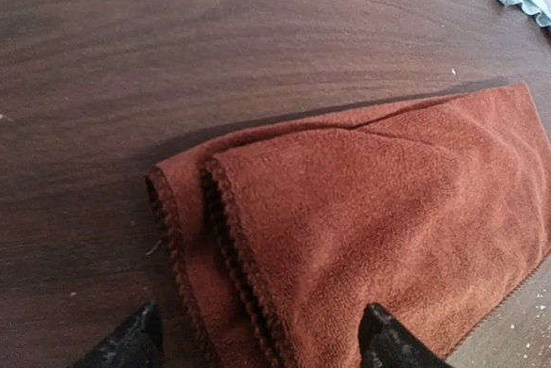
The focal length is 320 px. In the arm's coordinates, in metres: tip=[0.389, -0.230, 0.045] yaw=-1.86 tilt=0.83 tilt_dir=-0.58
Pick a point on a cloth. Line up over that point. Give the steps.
Cloth: at (407, 207)
Going straight down, the gripper lands at: (248, 315)
Error right in the picture ~ 0.082 m
Error up in the picture ~ 0.046 m
Picture right, in the arm's axes = (cos(yaw), sin(yaw)) = (cos(-1.86), sin(-1.86)) = (-0.285, -0.958)
Picture up, in the arm's axes = (-sin(yaw), cos(yaw)) = (0.958, -0.285)
Move = error right * picture right + error up * picture up = 0.082 * (-0.285, -0.958) + 0.046 * (0.958, -0.285) = (0.021, -0.092) m
Target = tip + move = (0.389, -0.230) + (0.021, -0.092) = (0.410, -0.322) m
Distance to move = sqrt(0.021**2 + (-0.092)**2) = 0.094 m
Lined up to begin with (within 0.02 m)? 0.094 >= 0.02, so no
